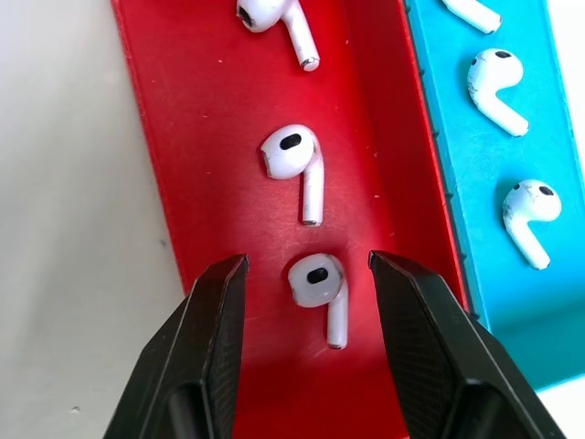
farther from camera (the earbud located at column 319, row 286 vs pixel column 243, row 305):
earbud located at column 319, row 286
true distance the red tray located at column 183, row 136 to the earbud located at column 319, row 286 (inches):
2.6
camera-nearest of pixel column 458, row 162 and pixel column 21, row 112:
pixel column 21, row 112
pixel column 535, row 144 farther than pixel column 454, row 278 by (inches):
1.2
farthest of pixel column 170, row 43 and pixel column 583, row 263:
pixel column 583, row 263
